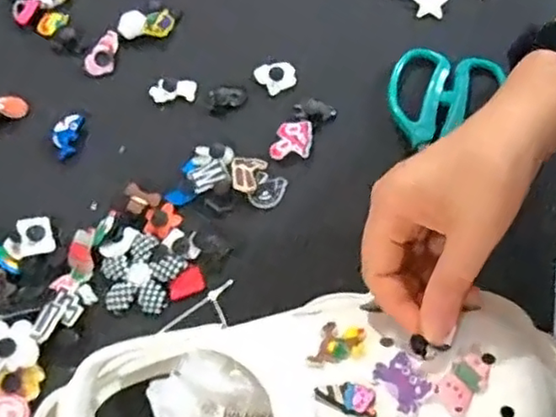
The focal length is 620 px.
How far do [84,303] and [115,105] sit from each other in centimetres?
15.3

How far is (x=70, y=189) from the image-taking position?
0.47 metres

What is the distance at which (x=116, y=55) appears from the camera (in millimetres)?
505

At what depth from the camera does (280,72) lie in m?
0.47

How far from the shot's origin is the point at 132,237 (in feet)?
1.43

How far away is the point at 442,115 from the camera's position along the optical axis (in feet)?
1.42

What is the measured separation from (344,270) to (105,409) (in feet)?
0.52

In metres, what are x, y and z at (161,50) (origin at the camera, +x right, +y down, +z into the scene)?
(-0.089, -0.125, 0.504)

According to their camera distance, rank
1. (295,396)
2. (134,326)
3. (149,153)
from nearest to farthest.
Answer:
(295,396) → (134,326) → (149,153)

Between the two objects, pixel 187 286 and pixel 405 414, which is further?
pixel 187 286

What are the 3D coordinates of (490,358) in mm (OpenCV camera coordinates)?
(104, 73, 296)

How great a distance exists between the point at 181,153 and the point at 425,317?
0.24m

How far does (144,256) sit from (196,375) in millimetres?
143

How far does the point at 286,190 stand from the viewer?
0.44 metres

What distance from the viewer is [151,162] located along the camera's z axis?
46.2cm

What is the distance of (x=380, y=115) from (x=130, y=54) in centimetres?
20.5

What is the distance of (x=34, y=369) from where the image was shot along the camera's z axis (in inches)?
16.22

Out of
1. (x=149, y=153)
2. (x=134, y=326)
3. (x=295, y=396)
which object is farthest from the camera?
(x=149, y=153)

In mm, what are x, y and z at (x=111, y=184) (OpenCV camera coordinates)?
(-114, -17, 462)

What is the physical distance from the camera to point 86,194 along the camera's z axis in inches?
18.22

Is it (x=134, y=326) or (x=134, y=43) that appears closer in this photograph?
(x=134, y=326)

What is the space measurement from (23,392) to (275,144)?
220mm

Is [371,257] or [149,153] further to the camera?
[149,153]
